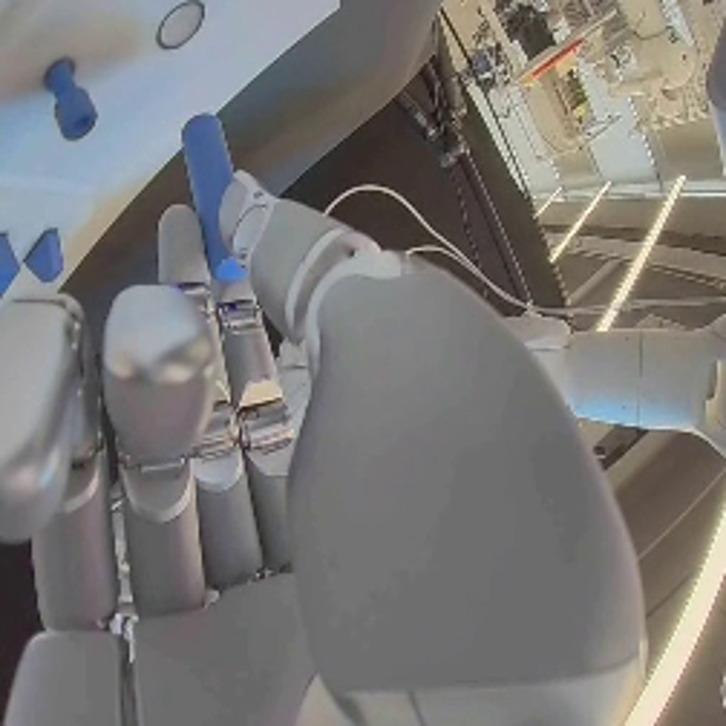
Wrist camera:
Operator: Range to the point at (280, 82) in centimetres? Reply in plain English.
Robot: Maybe 24.9cm.
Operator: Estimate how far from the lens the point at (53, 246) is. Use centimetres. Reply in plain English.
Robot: Approximately 15.6cm.
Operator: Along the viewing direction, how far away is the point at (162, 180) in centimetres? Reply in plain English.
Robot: Its depth is about 23.7cm.
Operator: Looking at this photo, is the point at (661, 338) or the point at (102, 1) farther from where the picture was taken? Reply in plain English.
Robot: The point at (661, 338) is more distant.
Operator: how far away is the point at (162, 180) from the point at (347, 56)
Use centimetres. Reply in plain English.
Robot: Estimated: 18.1cm.
